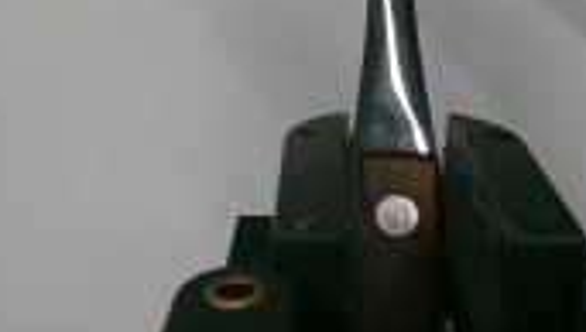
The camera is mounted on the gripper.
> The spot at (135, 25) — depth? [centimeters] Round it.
Roughly 19 centimeters
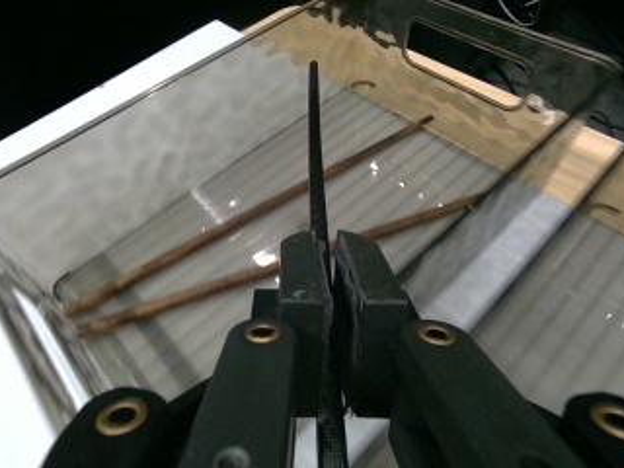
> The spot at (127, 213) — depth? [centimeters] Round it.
Roughly 24 centimeters
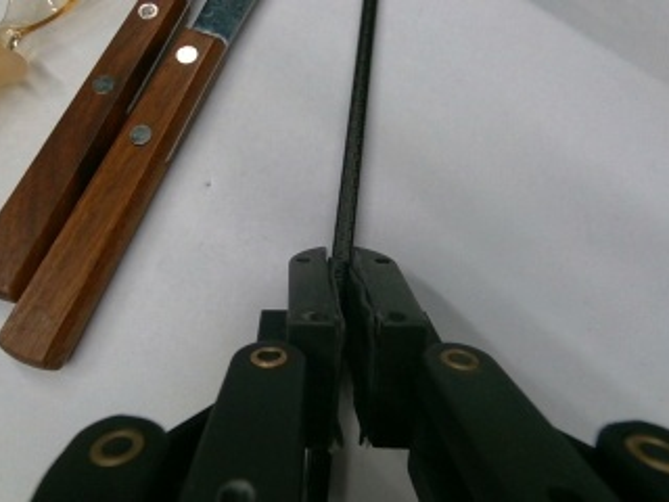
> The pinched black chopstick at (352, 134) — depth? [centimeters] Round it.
Roughly 13 centimeters
